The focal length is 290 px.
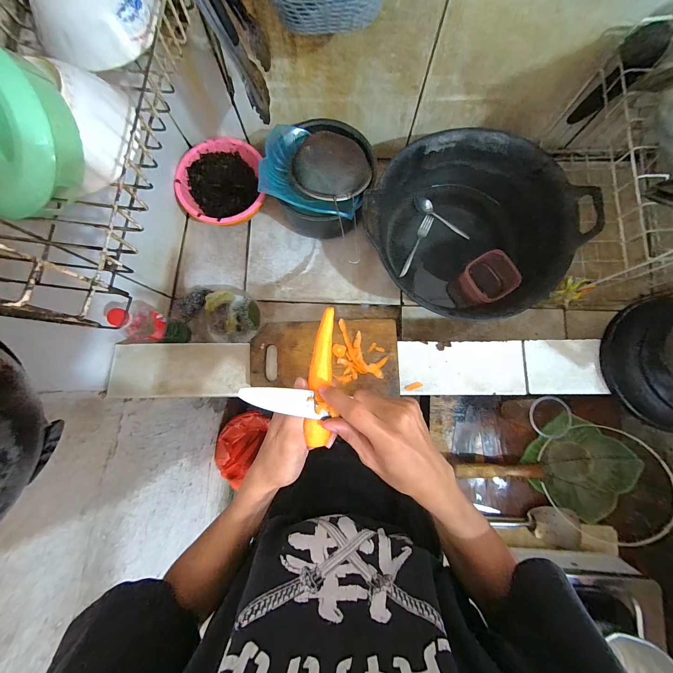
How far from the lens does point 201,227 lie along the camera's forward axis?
2.414 ft

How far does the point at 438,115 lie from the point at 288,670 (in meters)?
0.881

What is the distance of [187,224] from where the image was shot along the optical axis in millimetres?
740

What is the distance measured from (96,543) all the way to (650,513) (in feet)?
4.190

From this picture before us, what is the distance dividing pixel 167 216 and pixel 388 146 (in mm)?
559

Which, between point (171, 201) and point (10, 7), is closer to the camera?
point (10, 7)

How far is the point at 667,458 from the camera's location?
695 mm

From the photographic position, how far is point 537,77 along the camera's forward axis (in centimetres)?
56.1

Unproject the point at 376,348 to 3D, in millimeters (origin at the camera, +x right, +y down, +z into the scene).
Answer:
(75, 23, 543)

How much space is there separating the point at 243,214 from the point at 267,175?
133 millimetres

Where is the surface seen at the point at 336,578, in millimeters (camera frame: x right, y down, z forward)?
(0, 239, 283)

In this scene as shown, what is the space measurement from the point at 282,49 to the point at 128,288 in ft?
1.716

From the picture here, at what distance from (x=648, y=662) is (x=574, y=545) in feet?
0.598

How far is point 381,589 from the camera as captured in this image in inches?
10.56

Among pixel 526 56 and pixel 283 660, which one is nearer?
pixel 283 660

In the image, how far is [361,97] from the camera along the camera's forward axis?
602mm

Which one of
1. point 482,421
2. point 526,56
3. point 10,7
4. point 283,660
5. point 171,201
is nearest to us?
point 283,660

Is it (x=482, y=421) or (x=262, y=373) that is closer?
(x=262, y=373)

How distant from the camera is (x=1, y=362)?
272mm

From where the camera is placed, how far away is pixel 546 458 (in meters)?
0.750

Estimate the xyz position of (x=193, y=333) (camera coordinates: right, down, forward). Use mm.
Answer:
(-349, -7, 701)

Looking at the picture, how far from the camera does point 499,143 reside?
60.2 centimetres

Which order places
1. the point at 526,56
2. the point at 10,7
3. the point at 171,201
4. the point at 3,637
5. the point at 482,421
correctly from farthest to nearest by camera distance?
the point at 482,421 → the point at 171,201 → the point at 526,56 → the point at 3,637 → the point at 10,7
